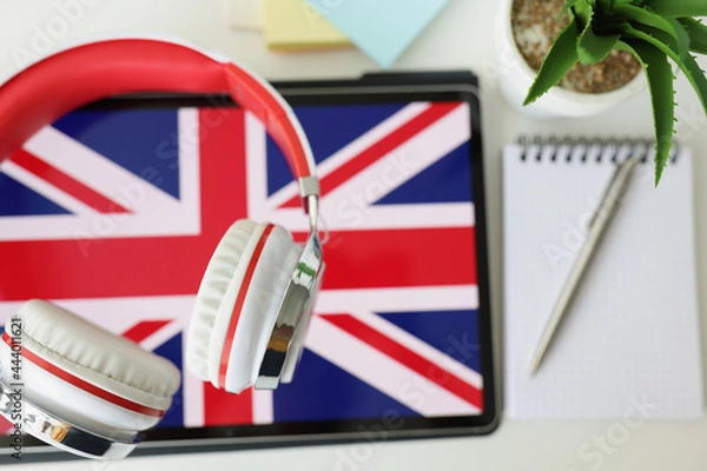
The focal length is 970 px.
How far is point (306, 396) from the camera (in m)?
0.56
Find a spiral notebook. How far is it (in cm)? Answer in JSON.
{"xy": [614, 293], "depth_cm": 55.9}
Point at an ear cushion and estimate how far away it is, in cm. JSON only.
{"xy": [94, 357], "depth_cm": 46.6}
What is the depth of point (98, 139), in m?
0.56
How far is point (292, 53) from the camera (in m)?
0.57
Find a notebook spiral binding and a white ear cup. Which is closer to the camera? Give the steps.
Notebook spiral binding: at (588, 148), depth ≈ 56.2 cm
White ear cup: at (239, 304), depth ≈ 45.3 cm
Compare the depths: 45.3 < 56.2
Answer: white ear cup
